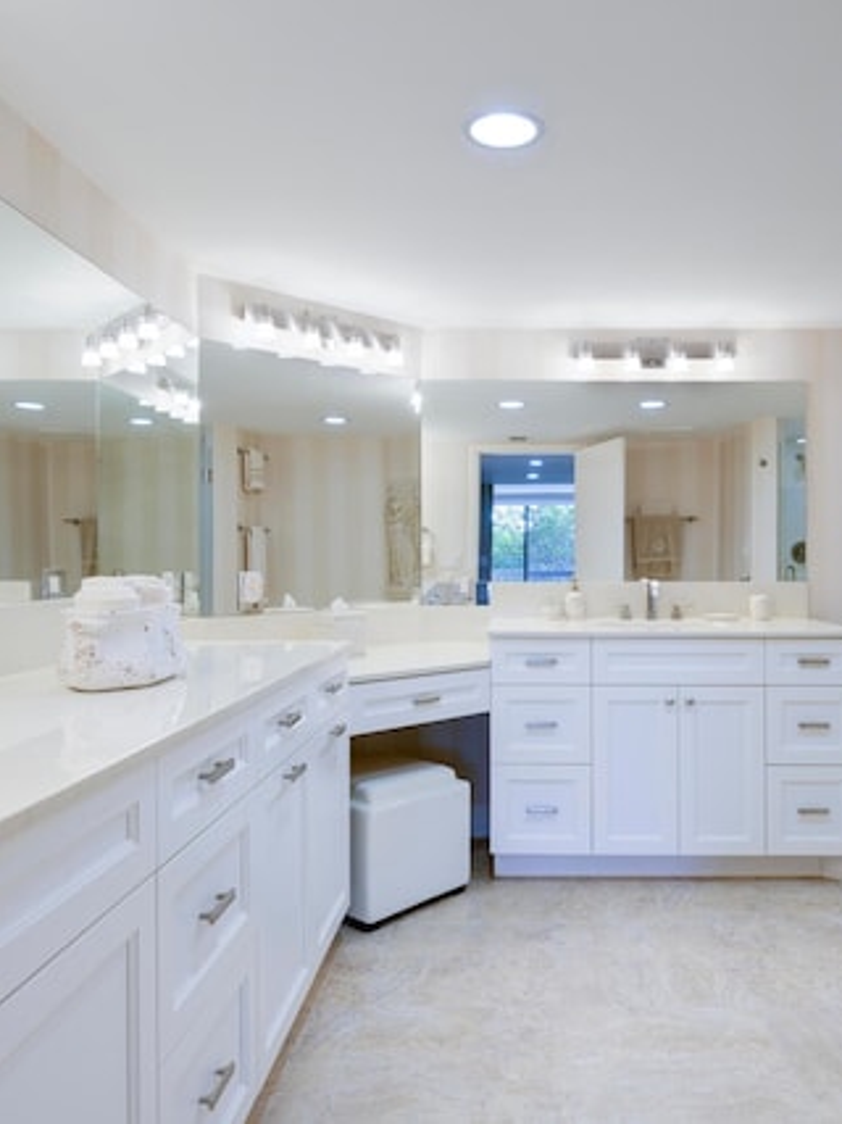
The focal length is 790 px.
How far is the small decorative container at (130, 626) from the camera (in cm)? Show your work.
Edge pixels: (63, 638), (182, 638)
Real span ≈ 24.2 cm
Span in pixels = 182 − 63 = 119 px
Distance from the camera = focal length × real span / span in pixels = 790 × 24.2 / 119 = 160.7 cm
